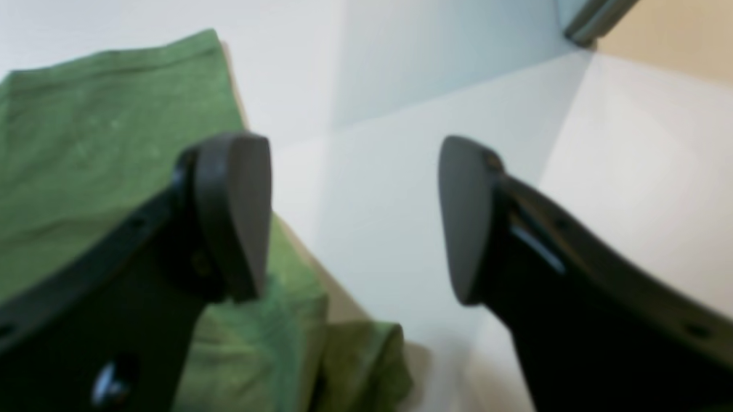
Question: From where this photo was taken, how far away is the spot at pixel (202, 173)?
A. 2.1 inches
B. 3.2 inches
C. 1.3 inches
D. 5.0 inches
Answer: B. 3.2 inches

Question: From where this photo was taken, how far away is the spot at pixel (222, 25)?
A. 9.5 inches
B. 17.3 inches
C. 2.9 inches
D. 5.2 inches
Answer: A. 9.5 inches

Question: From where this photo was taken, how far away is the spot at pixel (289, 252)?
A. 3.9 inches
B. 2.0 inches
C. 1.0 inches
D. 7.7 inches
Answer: D. 7.7 inches

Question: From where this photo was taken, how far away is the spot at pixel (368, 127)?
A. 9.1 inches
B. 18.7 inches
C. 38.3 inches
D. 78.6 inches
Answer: A. 9.1 inches

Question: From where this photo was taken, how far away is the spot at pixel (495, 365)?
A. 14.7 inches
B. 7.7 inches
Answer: B. 7.7 inches

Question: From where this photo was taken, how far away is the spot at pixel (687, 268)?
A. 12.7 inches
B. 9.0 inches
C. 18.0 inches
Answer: B. 9.0 inches

